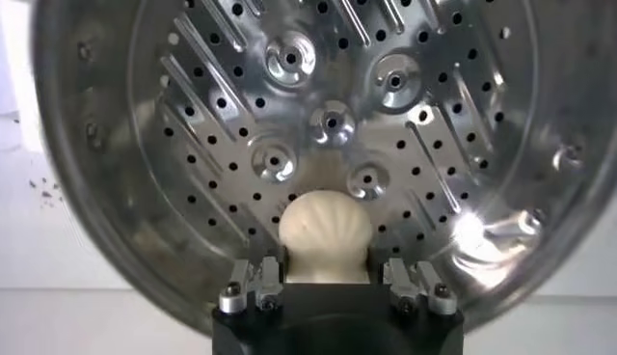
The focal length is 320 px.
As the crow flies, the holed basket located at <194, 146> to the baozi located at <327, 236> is 11.6cm.
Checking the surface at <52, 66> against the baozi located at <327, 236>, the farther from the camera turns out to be the baozi located at <327, 236>.
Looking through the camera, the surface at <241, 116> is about 22.2cm away.
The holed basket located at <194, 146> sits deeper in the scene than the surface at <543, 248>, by 3.6cm.
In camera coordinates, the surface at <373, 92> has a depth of 21.6cm.
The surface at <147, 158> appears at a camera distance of 21.5cm.
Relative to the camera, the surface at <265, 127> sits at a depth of 22.5cm.
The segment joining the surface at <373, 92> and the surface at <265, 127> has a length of 7.9cm.
